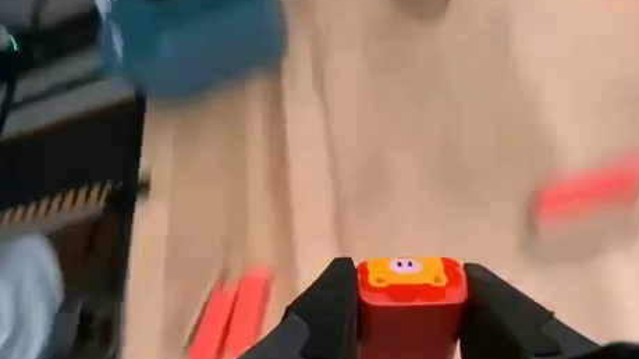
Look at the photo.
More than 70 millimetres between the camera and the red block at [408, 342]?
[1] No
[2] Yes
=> 2
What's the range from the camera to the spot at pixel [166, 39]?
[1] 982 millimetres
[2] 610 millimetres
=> 2
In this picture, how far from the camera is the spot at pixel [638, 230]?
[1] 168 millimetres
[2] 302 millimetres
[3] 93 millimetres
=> 2
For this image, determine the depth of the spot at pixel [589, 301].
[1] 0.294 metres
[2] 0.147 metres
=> 1
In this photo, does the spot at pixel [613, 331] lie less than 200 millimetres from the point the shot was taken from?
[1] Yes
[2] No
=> 2
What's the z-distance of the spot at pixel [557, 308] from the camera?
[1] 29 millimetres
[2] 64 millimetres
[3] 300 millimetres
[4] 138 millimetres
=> 3
